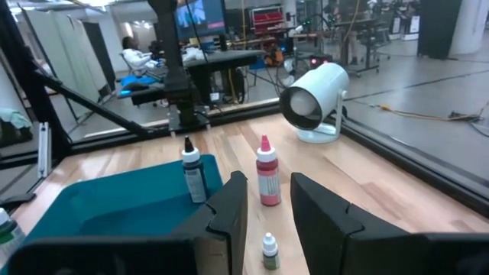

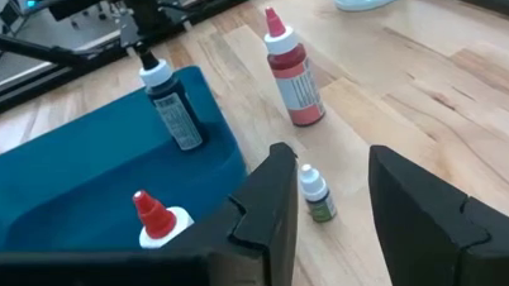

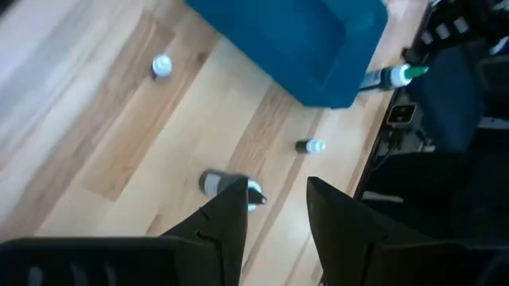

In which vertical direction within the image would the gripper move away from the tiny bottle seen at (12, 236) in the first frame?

up

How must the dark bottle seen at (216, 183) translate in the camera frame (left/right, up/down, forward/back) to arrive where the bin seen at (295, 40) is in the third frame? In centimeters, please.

right: 9.8 centimetres, up: 19.4 centimetres, forward: 10.9 centimetres

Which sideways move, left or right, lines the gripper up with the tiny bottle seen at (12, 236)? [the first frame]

left

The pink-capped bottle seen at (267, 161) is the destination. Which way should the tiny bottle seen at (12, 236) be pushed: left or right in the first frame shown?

right

